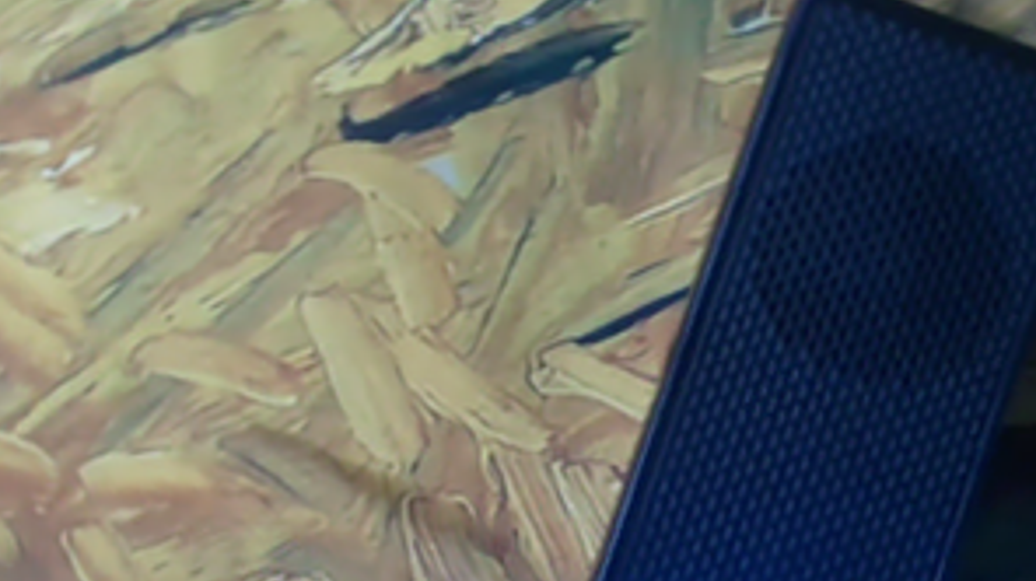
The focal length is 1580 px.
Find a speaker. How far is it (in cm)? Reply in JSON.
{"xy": [918, 148], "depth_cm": 27.0}
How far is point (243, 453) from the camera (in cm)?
32.1
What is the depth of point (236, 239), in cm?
32.3
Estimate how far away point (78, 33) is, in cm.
32.4
